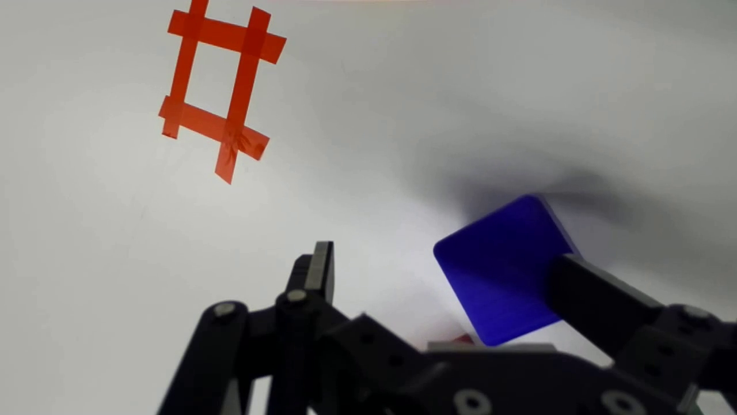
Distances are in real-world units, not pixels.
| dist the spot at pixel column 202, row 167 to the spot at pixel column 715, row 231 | 31.3 cm |
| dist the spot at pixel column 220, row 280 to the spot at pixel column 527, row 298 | 23.1 cm |
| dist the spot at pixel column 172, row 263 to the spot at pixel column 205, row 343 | 26.7 cm |
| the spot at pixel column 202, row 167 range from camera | 30.9 cm |
